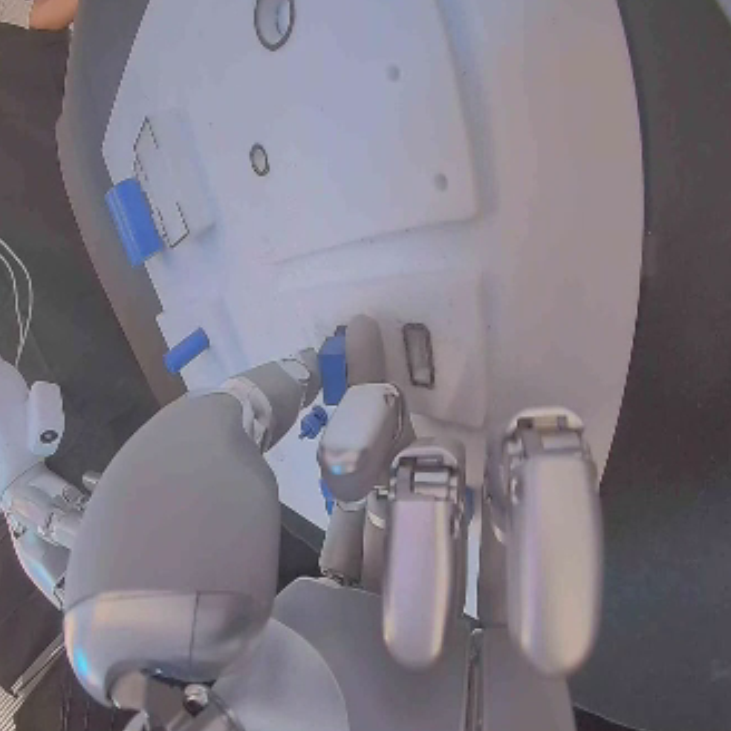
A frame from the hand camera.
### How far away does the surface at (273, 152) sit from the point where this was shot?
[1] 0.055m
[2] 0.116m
2

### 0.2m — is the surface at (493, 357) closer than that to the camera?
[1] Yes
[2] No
1

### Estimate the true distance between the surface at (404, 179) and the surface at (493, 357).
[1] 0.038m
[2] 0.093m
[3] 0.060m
3

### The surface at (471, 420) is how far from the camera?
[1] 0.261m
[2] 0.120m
2

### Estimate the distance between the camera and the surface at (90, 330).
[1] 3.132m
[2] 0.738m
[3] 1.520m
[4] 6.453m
2

